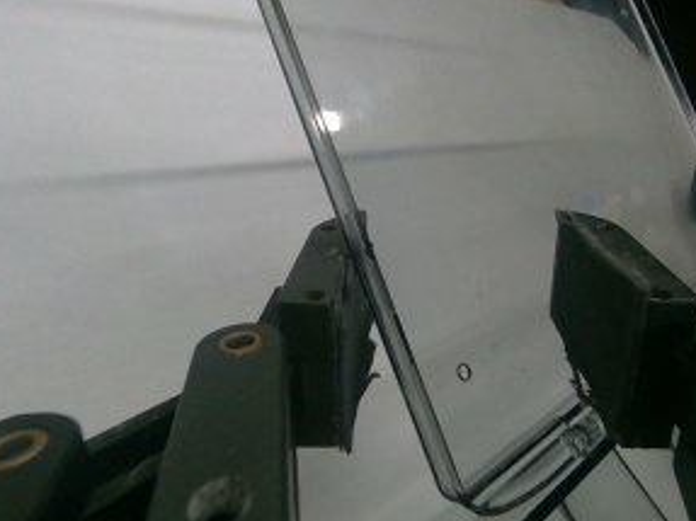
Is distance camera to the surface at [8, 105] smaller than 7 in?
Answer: Yes.
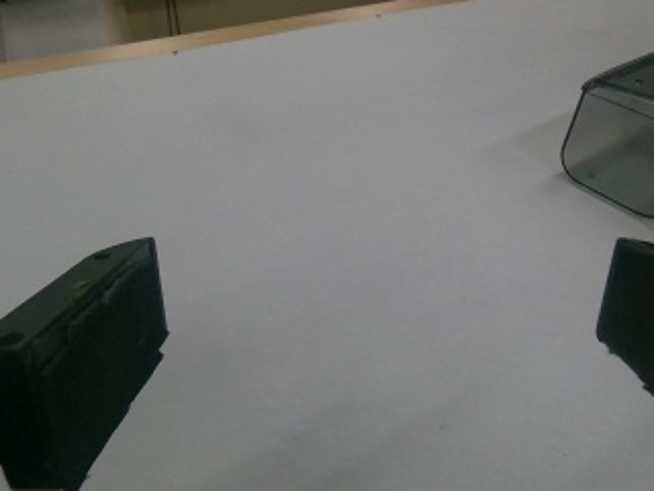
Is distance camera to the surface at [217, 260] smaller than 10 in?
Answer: Yes.
